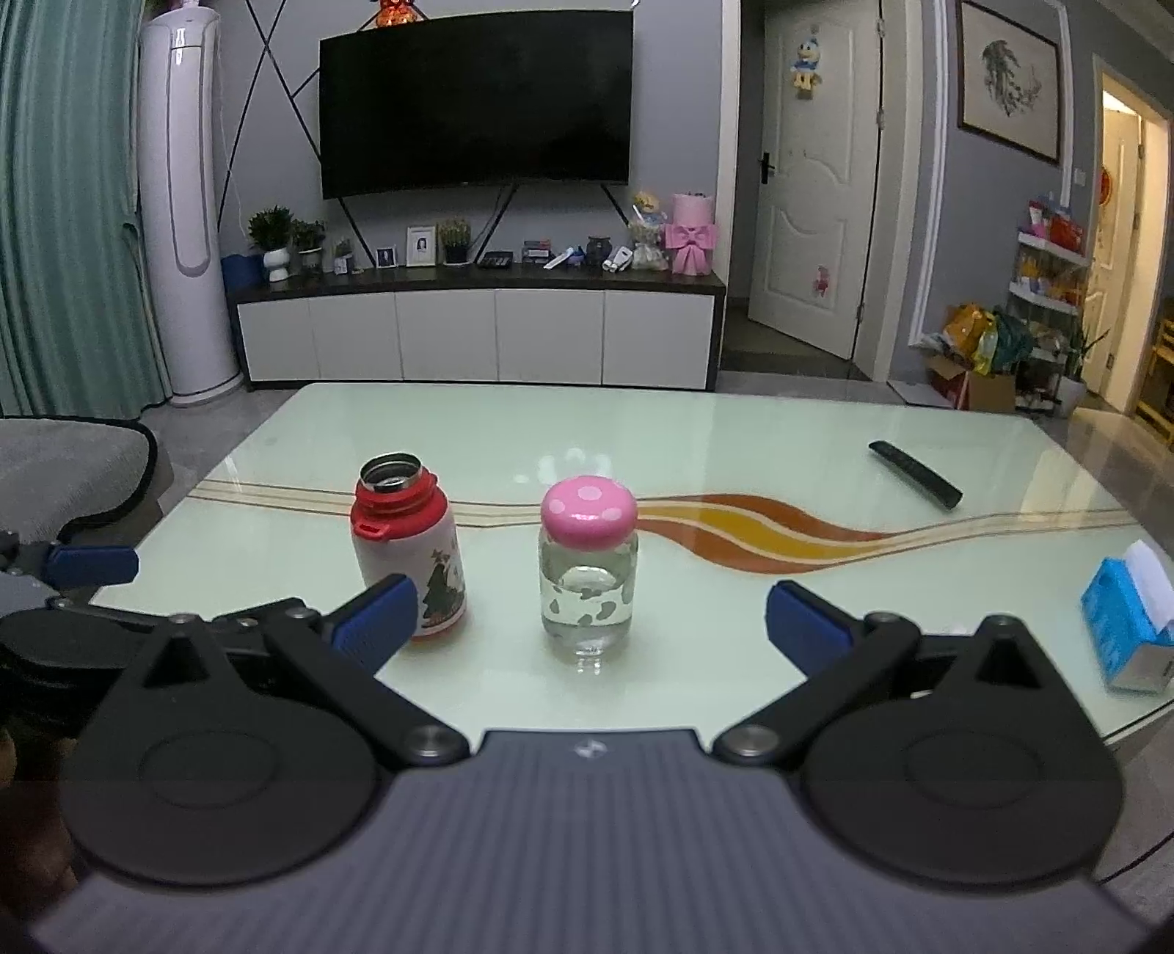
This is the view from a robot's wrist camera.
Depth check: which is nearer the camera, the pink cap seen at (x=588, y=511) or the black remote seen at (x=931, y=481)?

Should be the pink cap.

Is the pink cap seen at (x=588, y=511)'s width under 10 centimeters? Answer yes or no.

yes

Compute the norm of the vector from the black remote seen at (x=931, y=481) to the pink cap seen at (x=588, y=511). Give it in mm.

Roughly 481 millimeters.

